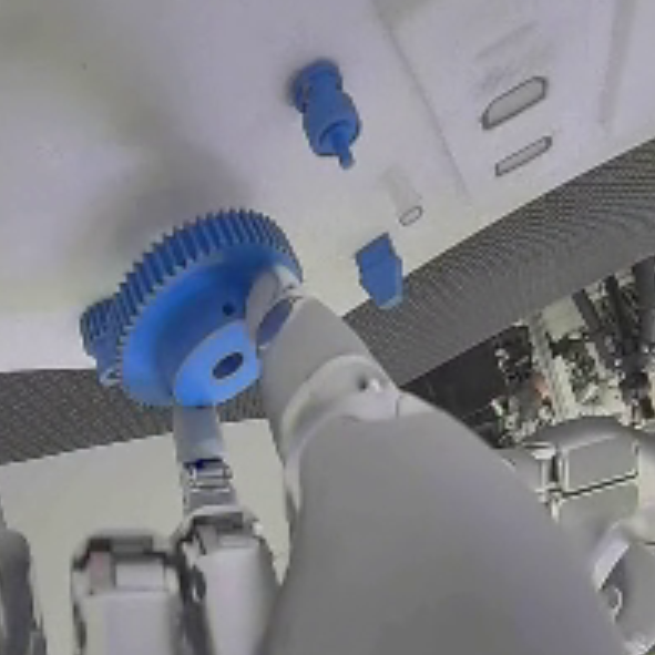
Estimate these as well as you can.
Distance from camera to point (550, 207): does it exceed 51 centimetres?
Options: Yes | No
No
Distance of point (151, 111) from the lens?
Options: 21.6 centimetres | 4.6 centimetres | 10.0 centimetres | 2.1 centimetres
10.0 centimetres
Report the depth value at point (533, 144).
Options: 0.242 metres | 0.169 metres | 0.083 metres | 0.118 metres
0.169 metres
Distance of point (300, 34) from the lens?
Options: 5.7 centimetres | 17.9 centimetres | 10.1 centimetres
10.1 centimetres
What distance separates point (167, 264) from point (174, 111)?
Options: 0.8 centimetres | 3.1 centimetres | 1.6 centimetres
3.1 centimetres
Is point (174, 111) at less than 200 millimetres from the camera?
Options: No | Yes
Yes
